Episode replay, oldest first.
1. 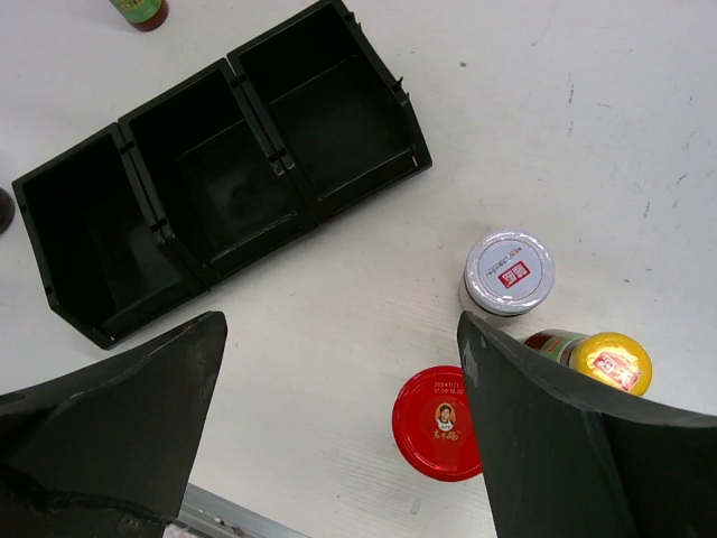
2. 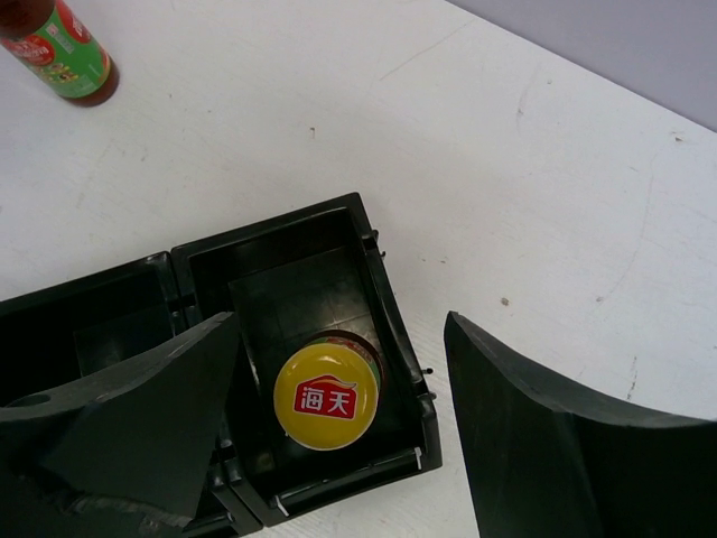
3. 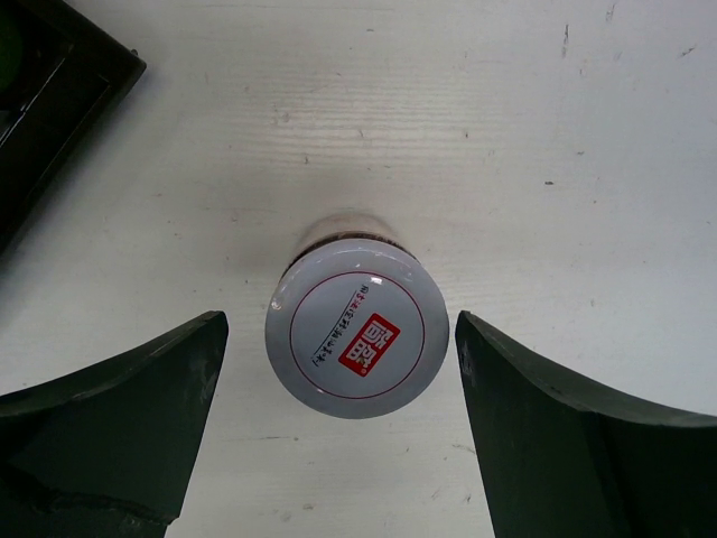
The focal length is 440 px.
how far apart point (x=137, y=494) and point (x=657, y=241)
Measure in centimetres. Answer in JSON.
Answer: {"value_cm": 26.8}
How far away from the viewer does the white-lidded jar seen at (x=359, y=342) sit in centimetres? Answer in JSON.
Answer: {"value_cm": 14.4}
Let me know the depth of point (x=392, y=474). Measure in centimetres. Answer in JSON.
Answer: {"value_cm": 26.6}
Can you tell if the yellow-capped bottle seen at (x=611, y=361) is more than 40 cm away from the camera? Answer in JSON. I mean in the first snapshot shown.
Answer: {"value": false}
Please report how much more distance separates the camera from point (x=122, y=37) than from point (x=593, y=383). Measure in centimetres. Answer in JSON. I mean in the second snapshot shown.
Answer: {"value_cm": 5.7}
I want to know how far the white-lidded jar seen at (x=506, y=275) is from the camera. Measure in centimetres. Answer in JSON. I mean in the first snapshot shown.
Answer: {"value_cm": 30.7}
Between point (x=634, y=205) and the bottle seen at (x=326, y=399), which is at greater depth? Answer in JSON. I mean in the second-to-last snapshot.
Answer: {"value": "point (x=634, y=205)"}
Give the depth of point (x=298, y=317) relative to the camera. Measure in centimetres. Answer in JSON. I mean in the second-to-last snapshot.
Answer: {"value_cm": 33.2}
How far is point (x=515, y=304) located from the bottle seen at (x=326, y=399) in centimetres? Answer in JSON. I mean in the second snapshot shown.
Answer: {"value_cm": 23.9}
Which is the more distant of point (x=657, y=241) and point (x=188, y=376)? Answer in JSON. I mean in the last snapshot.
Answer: {"value": "point (x=657, y=241)"}
